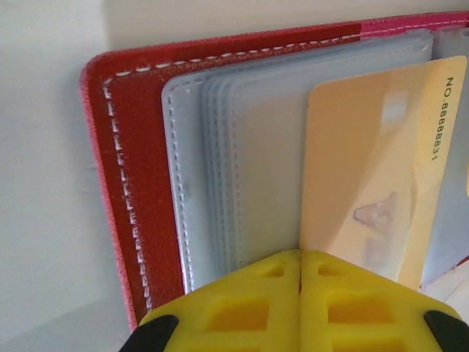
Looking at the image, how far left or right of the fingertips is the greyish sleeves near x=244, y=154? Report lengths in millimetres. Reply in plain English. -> To line the gripper up with the greyish sleeves near x=244, y=154, it needs to move 11 mm to the left.
